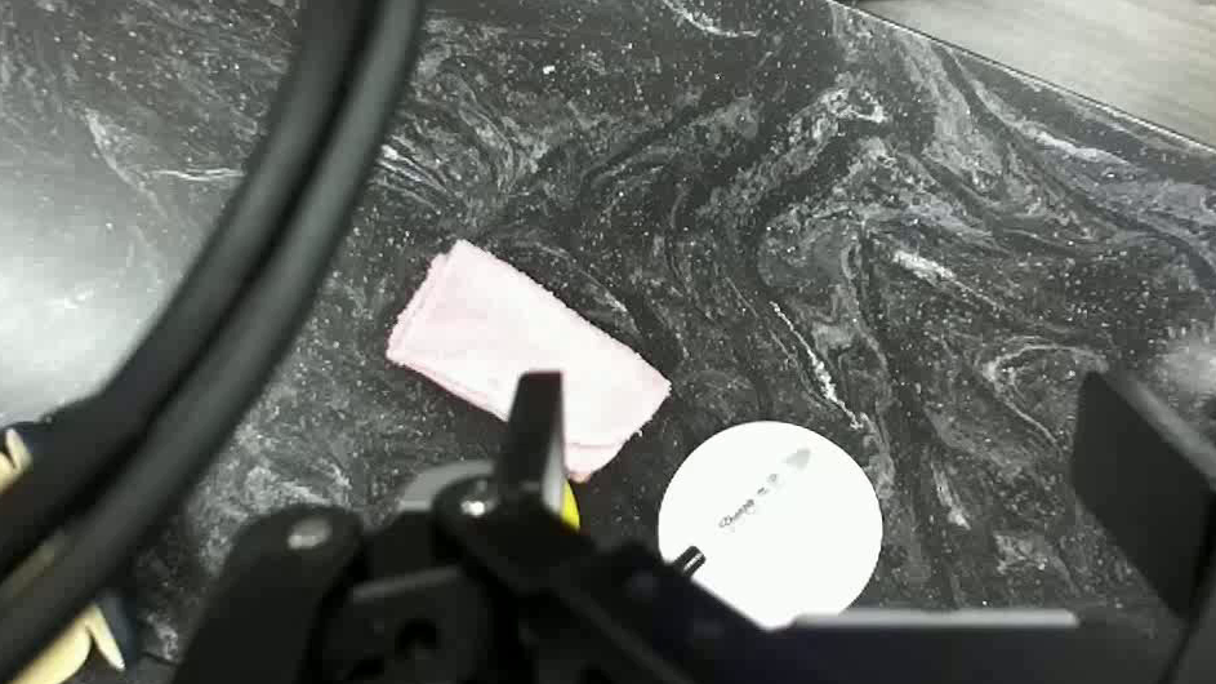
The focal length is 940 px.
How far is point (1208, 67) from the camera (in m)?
1.472
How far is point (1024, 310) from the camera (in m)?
0.530
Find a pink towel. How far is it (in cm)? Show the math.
Location: (485, 328)
Endpoints: (417, 291), (635, 432)
Span in the image = √((635 − 417)² + (432 − 291)²) = 260 px
Physical span ≈ 14.2 cm
Distance = focal length × physical span / span in the image = 940 × 14.2 / 260 = 51.3 cm
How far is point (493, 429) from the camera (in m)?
0.552
